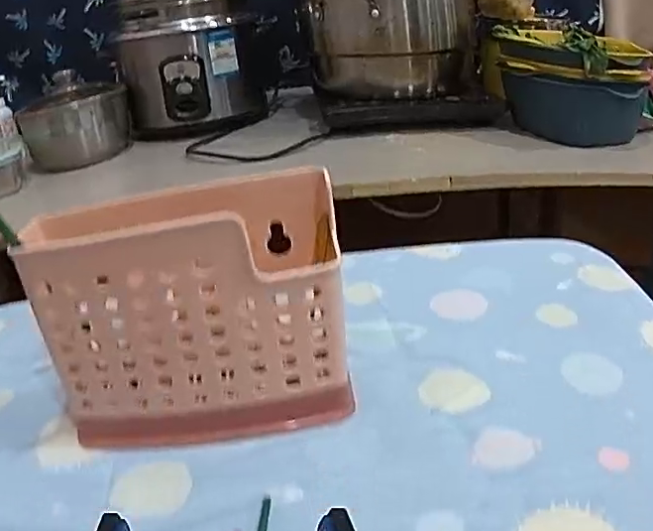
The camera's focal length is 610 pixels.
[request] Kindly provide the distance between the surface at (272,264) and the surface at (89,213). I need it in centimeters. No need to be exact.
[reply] 12 centimeters
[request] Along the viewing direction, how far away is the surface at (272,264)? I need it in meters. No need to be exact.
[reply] 0.40 meters
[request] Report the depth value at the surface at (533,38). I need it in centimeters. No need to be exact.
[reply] 81 centimeters
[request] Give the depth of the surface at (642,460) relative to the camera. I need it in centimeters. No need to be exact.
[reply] 32 centimeters
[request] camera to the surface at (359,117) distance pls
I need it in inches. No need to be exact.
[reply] 35 inches
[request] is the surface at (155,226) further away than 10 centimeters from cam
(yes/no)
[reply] Yes
